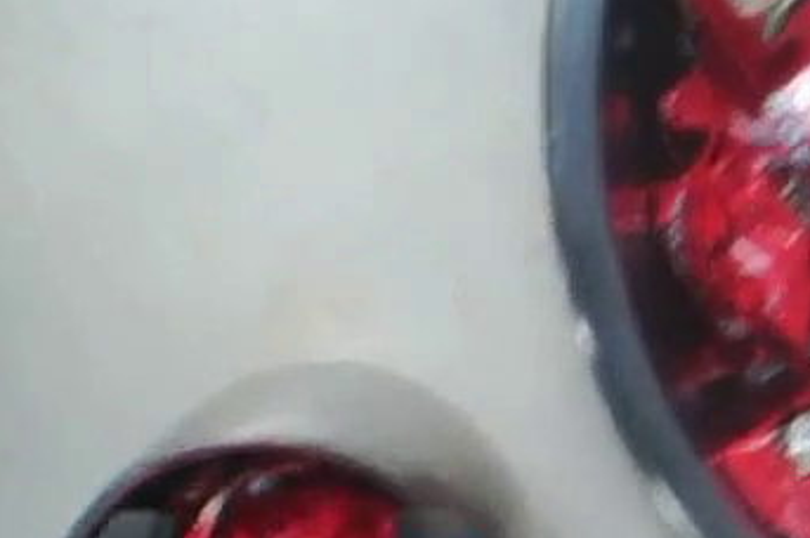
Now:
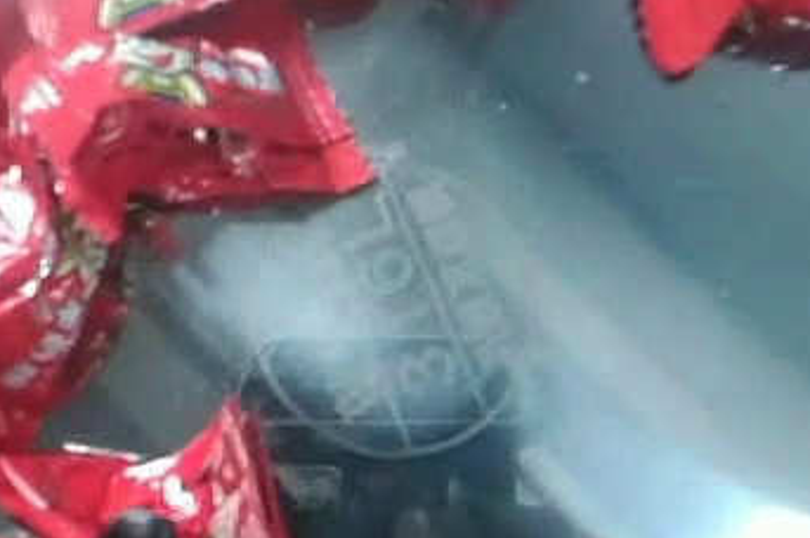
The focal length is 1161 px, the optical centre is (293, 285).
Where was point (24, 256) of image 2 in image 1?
out of view
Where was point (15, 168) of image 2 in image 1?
out of view
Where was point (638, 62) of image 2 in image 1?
out of view
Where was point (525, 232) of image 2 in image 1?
out of view
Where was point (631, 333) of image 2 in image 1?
out of view
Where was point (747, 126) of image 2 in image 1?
out of view
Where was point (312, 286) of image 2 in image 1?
out of view
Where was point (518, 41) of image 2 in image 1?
out of view
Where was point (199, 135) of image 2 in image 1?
out of view
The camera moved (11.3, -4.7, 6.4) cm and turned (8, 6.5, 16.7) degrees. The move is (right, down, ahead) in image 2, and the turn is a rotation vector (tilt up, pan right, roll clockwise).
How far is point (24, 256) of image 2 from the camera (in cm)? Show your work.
Match in image 1: out of view, so can't triangulate
Depth by eye ≈ 13.5 cm
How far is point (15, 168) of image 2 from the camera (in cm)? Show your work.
Match in image 1: out of view, so can't triangulate
Depth by eye ≈ 13.8 cm
